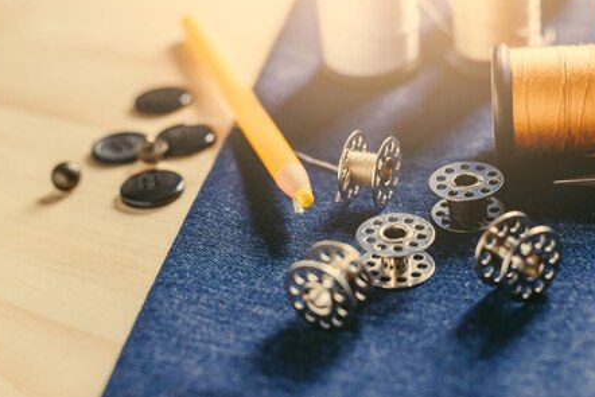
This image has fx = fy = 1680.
Need depth of the thread spool at pixel (576, 100) from the camera. Use inches.
16.3 in
open gripper how much for the yellow pencil? Use inches.
0.3 in
What's the distance between the thread spool at pixel (576, 100) and the yellow pencil at pixel (253, 120)? Use inches.
3.3 in
